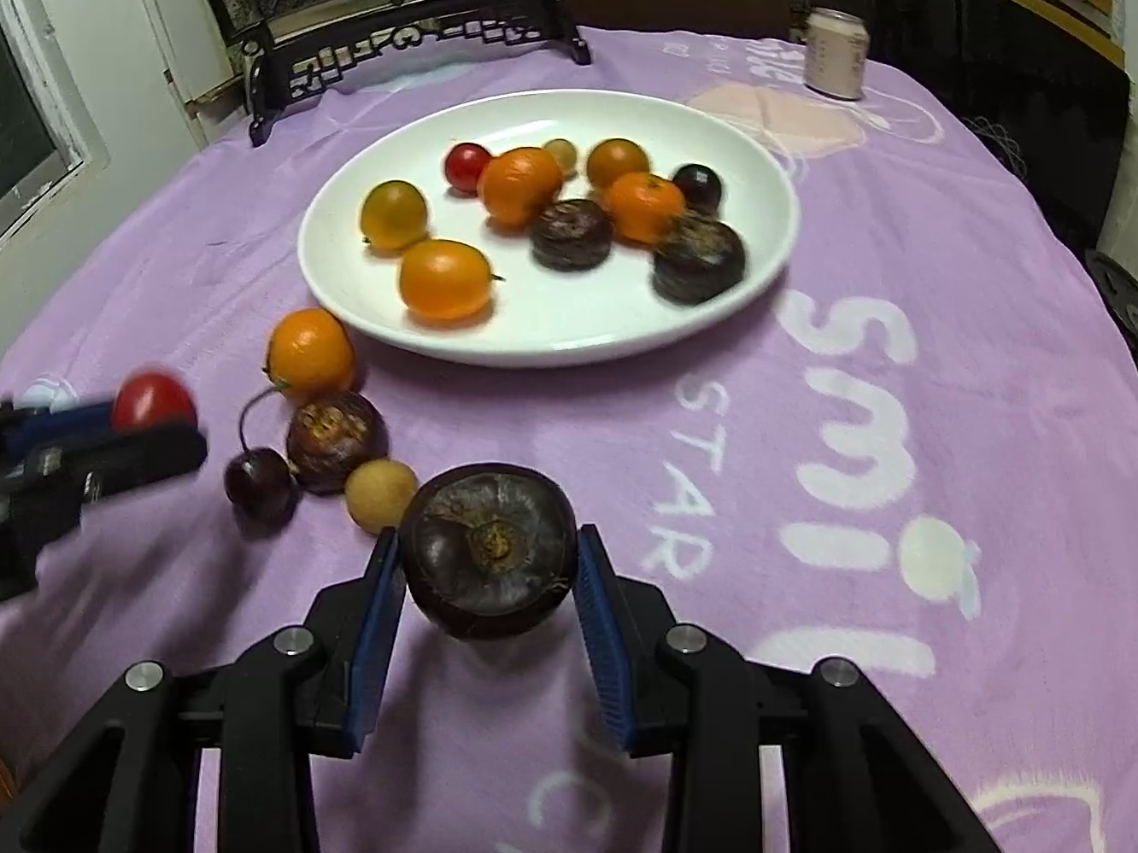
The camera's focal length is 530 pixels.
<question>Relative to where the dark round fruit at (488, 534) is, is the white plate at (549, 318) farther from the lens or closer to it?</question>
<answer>farther</answer>
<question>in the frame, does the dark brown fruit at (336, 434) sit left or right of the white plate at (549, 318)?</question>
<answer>left</answer>
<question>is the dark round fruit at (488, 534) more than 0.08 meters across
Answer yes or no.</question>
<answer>No</answer>
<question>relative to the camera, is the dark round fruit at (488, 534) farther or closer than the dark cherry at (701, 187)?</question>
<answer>closer</answer>
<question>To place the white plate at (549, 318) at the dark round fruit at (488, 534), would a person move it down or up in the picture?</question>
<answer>down</answer>
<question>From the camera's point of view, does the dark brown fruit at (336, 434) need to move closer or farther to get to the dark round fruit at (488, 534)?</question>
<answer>closer</answer>
